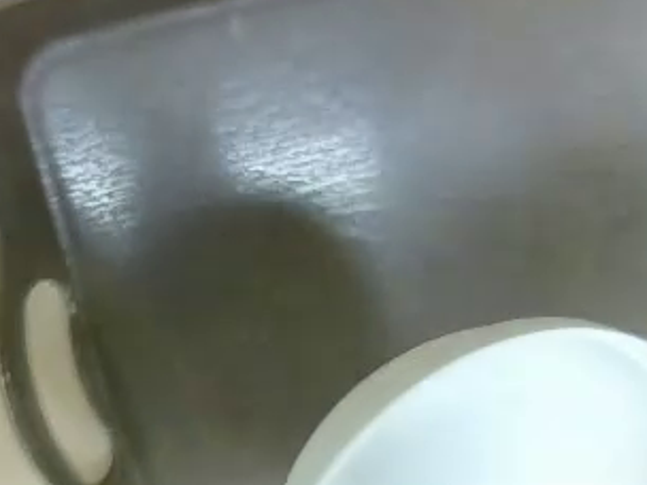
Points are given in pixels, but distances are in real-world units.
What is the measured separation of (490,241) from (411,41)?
97mm

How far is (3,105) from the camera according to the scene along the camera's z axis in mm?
260

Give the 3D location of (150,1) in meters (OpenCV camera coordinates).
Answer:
(-0.061, -0.090, 0.271)

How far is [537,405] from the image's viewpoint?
0.161 meters

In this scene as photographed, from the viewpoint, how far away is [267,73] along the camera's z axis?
293mm

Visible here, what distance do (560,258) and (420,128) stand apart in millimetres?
101

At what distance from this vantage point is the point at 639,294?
15.34 inches

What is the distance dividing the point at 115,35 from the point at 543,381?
0.638ft

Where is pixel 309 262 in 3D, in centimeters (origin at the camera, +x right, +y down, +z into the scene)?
(-0.5, 0.8, 31.7)

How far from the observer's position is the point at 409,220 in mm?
329

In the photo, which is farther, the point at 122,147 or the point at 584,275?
the point at 584,275

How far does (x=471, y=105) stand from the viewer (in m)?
0.329

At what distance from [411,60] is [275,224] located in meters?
0.088

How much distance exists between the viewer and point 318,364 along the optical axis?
1.077 feet

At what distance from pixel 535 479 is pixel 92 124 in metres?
0.197

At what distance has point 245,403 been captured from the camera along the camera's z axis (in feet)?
1.047

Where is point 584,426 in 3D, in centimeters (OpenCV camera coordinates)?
(5.9, 4.0, 16.4)

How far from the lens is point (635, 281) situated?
1.267ft

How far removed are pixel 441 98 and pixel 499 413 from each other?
0.622 feet
